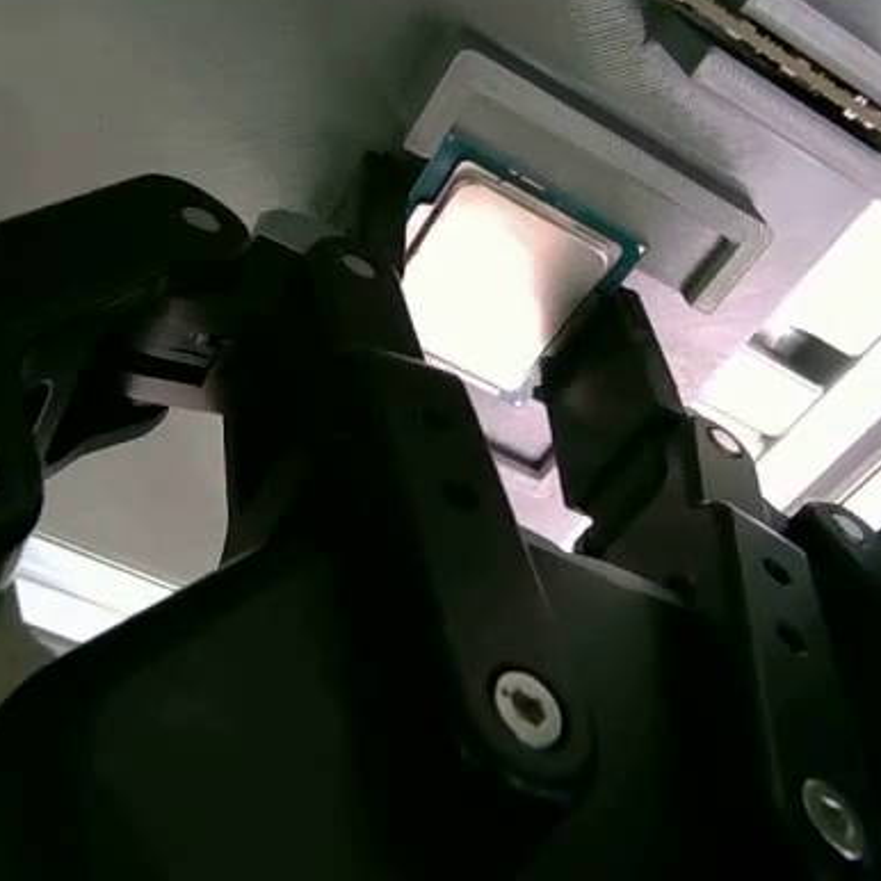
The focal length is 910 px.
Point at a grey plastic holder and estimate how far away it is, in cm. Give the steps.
Location: (701, 231)
Edges: (422, 82), (752, 263)
Apparent span = sqrt((752 - 422)**2 + (263 - 82)**2) = 376 px
Physical span ~ 6.0 cm
Distance from the camera = focal length * physical span / apparent span = 910 * 6.0 / 376 = 14.5 cm
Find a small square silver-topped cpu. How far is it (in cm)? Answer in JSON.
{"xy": [503, 265], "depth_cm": 14.4}
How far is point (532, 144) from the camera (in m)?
0.14
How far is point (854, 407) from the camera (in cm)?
18.3
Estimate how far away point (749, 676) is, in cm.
7.6
